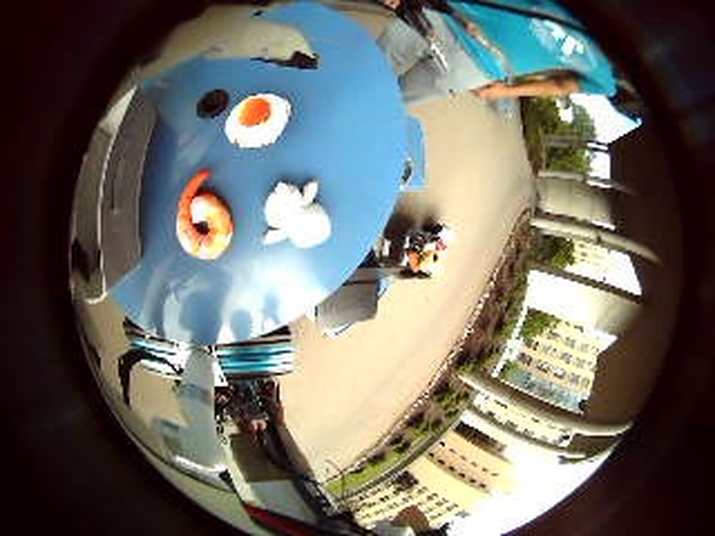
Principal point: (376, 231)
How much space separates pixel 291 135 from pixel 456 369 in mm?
5399

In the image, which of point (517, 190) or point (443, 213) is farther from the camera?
point (517, 190)

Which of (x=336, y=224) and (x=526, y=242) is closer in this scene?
(x=336, y=224)

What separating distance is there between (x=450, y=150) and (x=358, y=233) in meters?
1.988

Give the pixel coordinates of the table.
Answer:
(336, 90)

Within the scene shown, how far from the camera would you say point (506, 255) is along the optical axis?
405.0 centimetres

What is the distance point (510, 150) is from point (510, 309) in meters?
4.599

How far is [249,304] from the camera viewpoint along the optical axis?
1.018 feet

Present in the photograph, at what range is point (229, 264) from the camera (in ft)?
0.900

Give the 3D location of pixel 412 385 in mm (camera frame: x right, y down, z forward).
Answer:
(744, 2684, 2576)

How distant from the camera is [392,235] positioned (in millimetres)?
1464

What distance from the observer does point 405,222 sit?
1529mm

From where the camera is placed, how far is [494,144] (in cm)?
267.1

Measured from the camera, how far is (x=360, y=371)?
1.639 metres

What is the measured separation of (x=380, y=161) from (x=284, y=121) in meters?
0.270

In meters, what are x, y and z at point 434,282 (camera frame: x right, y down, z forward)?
(0.789, 0.480, 2.071)

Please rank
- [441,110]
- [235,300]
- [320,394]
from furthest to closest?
[441,110] > [320,394] > [235,300]

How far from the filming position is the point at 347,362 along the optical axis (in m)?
1.485
